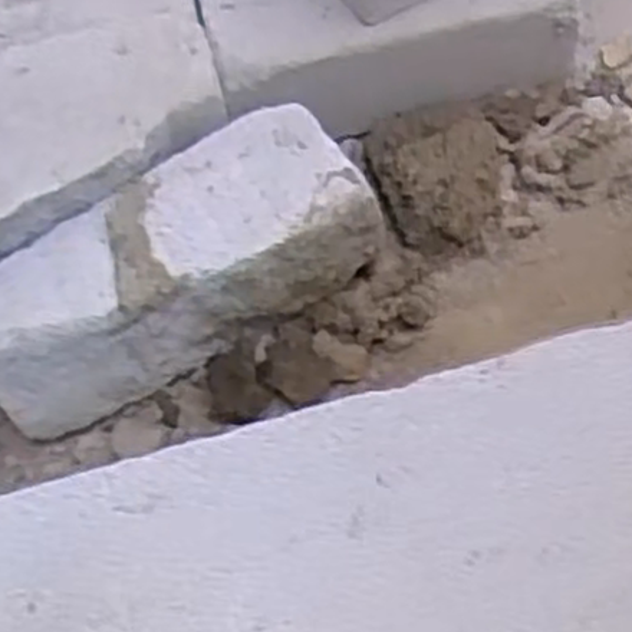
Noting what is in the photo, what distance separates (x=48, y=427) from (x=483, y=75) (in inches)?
11.66

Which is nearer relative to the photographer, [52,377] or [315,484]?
[315,484]

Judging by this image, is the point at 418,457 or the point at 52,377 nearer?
the point at 418,457

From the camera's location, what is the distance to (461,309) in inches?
22.85

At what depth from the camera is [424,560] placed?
316 millimetres

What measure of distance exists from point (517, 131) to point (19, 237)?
273 mm

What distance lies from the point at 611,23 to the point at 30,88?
0.346m

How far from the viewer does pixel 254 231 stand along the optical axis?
1.677ft

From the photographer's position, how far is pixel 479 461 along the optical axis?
0.327 m

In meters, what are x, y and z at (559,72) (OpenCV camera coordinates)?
(0.137, -0.137, 0.613)

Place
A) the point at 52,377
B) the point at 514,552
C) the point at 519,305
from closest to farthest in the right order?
the point at 514,552
the point at 52,377
the point at 519,305

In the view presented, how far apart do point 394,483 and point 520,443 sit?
0.039m

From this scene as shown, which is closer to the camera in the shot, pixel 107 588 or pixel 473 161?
pixel 107 588

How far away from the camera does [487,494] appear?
0.323 metres

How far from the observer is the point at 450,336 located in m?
0.577

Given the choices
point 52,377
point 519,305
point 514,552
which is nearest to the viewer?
point 514,552

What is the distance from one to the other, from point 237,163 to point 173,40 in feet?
0.252

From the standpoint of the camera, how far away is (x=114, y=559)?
12.82 inches

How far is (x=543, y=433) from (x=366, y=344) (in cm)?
24.6

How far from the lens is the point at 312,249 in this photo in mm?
517

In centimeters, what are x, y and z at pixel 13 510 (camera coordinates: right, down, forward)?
(-8.9, 5.7, 33.4)

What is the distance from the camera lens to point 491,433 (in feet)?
1.086

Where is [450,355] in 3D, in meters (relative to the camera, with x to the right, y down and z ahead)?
(0.070, 0.020, 0.573)
